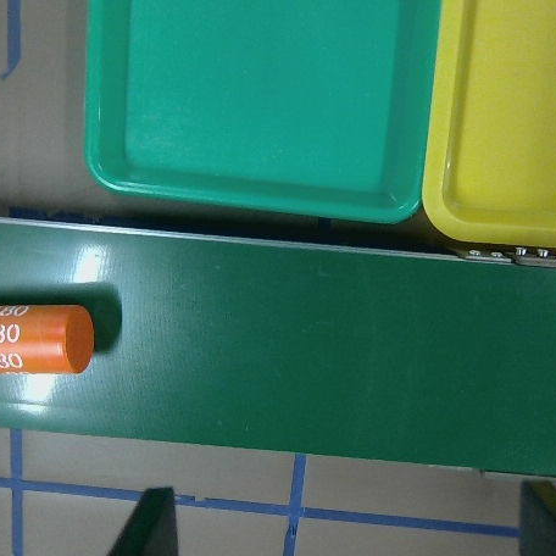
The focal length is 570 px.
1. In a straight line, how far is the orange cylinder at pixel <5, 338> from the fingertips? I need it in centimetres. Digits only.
29.3
